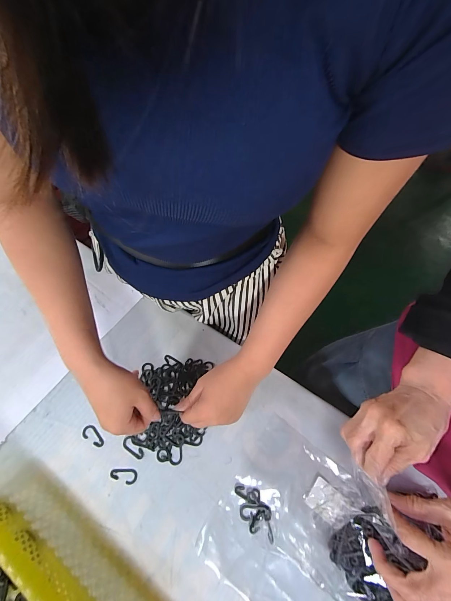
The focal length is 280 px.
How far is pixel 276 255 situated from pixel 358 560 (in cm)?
39.6

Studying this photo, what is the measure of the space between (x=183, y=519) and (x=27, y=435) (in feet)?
0.823

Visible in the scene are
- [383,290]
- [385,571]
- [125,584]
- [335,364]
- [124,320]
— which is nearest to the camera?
[385,571]

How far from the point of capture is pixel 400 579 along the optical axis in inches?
9.46

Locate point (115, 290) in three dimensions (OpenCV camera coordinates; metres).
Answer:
(-0.198, -0.017, 0.500)

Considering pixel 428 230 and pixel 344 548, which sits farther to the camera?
pixel 428 230

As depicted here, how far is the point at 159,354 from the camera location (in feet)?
1.520

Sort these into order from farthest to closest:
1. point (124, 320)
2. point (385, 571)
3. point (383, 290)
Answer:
point (383, 290) > point (124, 320) > point (385, 571)

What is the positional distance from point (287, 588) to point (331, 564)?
6.2cm

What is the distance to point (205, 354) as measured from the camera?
466 millimetres

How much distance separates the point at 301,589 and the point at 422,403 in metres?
0.286

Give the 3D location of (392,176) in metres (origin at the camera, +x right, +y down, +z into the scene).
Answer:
(0.122, -0.090, 0.203)

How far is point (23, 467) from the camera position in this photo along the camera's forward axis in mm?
383

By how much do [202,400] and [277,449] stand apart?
0.161m

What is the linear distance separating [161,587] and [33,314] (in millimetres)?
436

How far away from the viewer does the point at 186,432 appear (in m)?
0.413

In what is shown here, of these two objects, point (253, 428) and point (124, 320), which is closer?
point (253, 428)

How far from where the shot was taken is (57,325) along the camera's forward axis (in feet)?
0.931

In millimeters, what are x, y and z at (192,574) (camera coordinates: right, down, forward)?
(-42, 343, 347)

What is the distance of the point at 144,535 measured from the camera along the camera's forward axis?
36.0 cm

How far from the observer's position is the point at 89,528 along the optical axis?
14.10 inches

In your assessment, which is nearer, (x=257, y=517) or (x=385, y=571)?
(x=385, y=571)

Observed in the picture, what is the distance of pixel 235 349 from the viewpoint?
469 millimetres
